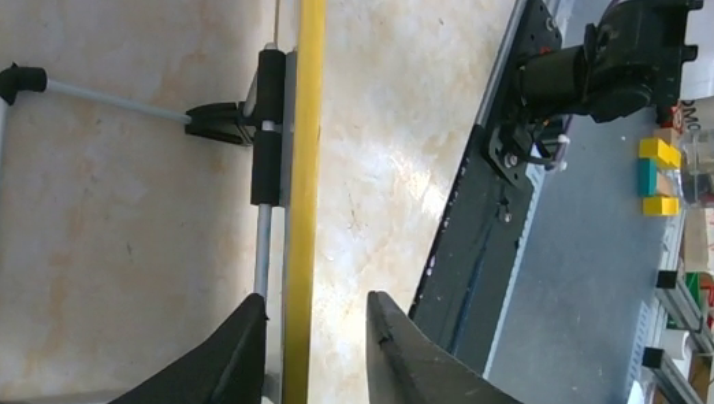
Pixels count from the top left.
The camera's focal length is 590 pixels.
From the viewpoint of this photo, the point at (649, 47) is 486 millimetres away.
The point at (140, 93) appears at a camera distance of 304 millimetres.
The distance between the camera and the point at (229, 284) comes out to 341 millimetres.
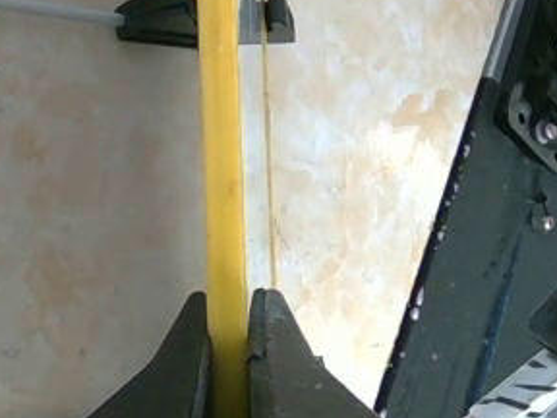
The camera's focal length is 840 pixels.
From the viewpoint of this photo, the point at (453, 8) is 472 millimetres away.
The point at (68, 277) appears at a camera distance of 300 millimetres.
The distance between the camera and the point at (117, 277) comes out to 313 millimetres.
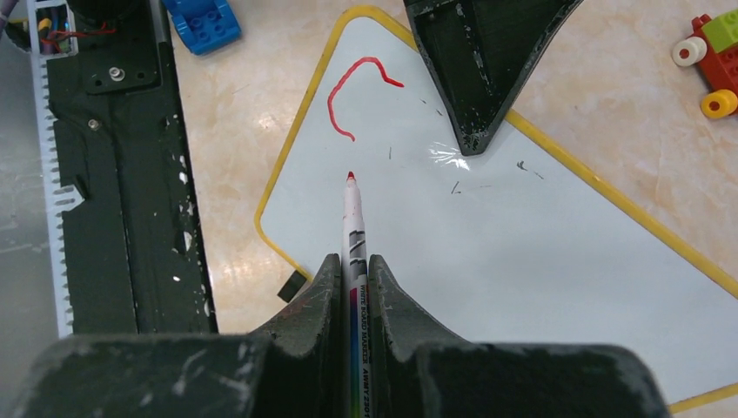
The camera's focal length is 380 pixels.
From the viewpoint of this photo, the point at (98, 57) is 367 millimetres away.
The point at (155, 243) appears at a camera distance of 347 millimetres.
The distance between the camera and the point at (248, 49) comes out to 387 millimetres.
